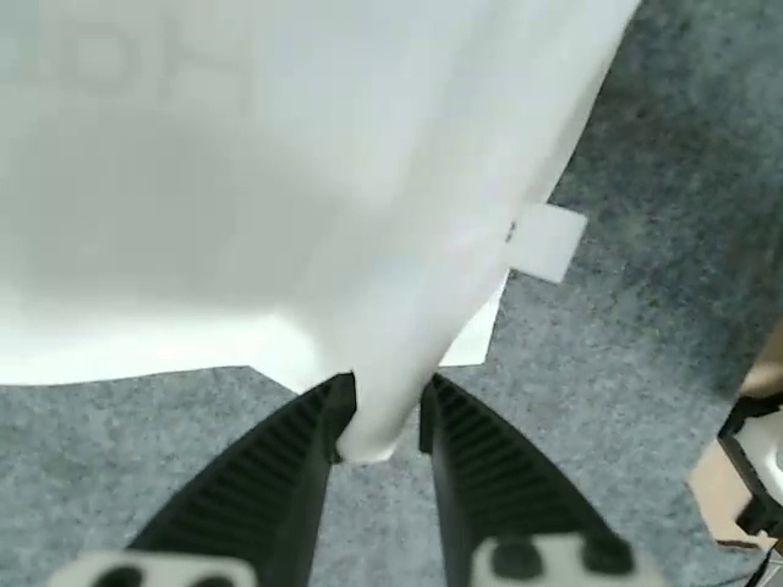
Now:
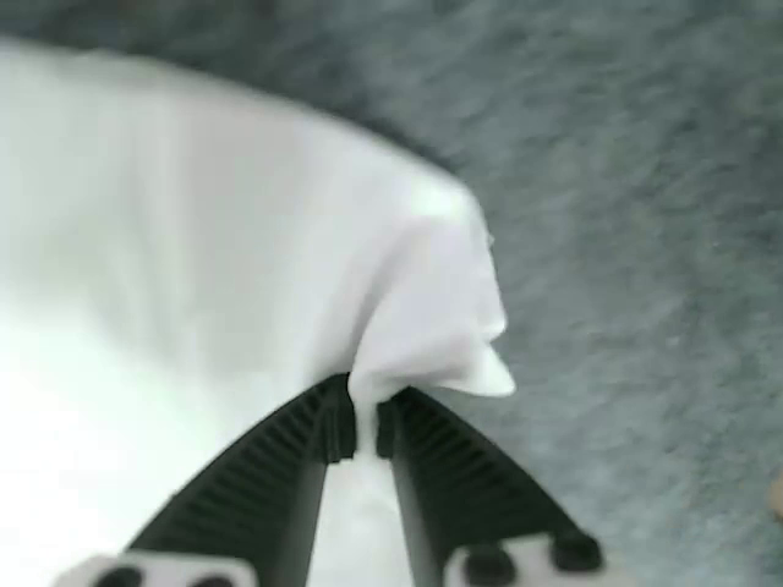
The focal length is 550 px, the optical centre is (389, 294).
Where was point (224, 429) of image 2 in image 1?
out of view
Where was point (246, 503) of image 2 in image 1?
on the gripper
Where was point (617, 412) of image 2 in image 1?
out of view
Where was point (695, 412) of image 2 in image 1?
out of view
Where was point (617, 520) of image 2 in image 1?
out of view
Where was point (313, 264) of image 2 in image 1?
out of view
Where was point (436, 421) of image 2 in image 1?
on the gripper
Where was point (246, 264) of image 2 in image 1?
out of view
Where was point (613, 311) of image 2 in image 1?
out of view
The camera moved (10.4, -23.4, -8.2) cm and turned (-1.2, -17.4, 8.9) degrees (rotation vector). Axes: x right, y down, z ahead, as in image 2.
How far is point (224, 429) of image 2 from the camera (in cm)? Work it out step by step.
In image 1: out of view, so can't triangulate
Depth: about 13.3 cm
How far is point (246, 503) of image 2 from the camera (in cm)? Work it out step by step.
In image 1: it moves with the camera, so can't triangulate
Depth: about 9.0 cm
